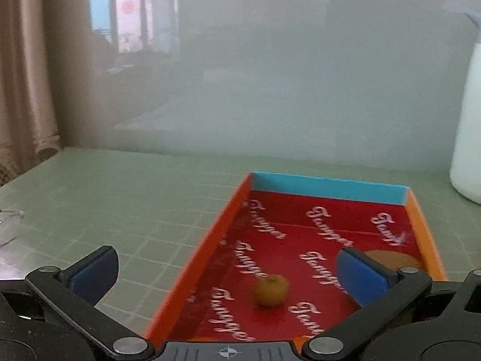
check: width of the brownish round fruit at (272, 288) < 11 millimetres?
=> Nope
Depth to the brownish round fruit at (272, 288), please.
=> Around 23.3 centimetres.
